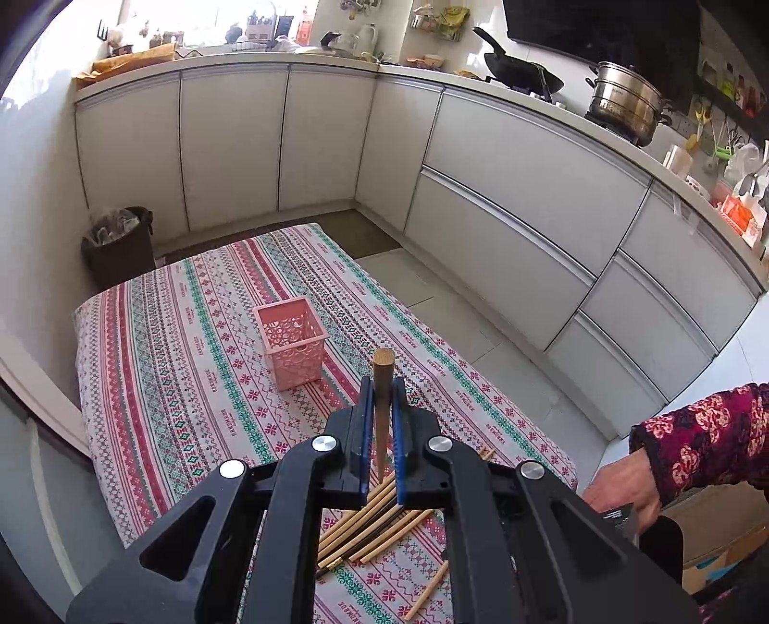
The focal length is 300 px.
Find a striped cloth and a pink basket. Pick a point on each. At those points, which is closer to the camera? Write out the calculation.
Striped cloth: pixel (180, 395), depth ≈ 33.1 cm
Pink basket: pixel (292, 332), depth ≈ 40.3 cm
Compare the depths: 33.1 < 40.3
Closer: striped cloth
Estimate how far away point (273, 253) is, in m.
0.586
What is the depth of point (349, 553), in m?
0.244
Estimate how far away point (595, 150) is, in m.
0.518
